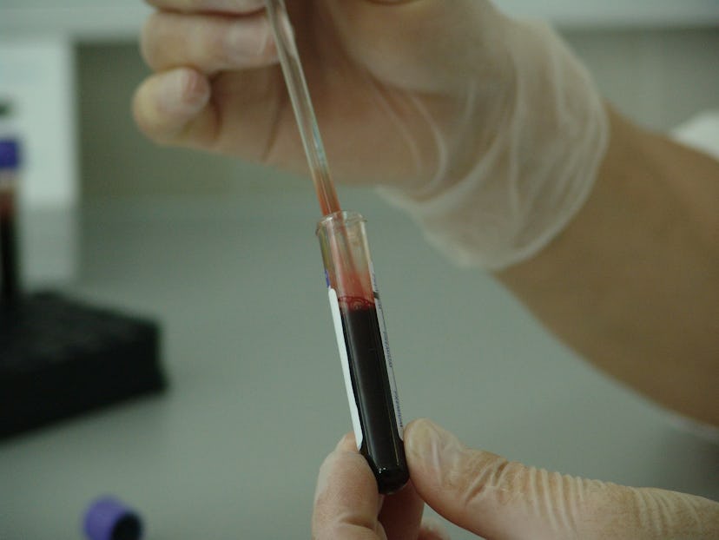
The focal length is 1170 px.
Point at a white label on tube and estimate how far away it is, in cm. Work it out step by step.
Pixel: (386, 355)
Opposite edges: (371, 263), (402, 438)
Span in the image = √((402 − 371)² + (438 − 263)²) = 178 px
True span ≈ 4.7 cm
Distance = focal length × true span ÷ span in the image = 1170 × 4.7 ÷ 178 = 30.9 cm
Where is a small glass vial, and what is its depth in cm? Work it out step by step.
Pixel: (364, 347)
Opposite edges: (338, 212), (392, 490)
Span in the image = √((392 − 338)² + (490 − 212)²) = 283 px
True span ≈ 7.4 cm
Distance = focal length × true span ÷ span in the image = 1170 × 7.4 ÷ 283 = 30.6 cm
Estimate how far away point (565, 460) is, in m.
0.391
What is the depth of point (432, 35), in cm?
36.6
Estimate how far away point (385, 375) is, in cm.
30.1
